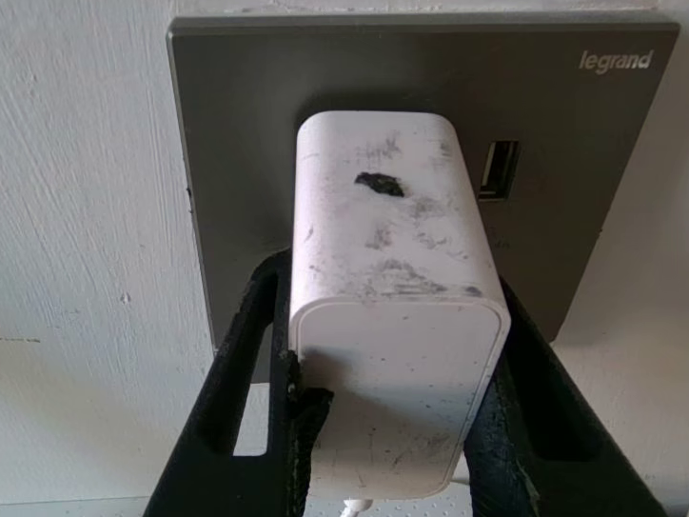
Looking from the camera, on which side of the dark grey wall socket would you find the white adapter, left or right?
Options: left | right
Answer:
left
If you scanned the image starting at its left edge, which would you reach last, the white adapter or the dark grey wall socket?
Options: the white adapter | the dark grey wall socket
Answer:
the dark grey wall socket
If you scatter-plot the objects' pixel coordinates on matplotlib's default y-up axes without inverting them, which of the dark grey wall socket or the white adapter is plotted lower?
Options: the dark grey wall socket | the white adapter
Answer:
the dark grey wall socket
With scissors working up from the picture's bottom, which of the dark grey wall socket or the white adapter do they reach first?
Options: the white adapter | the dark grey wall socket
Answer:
the white adapter
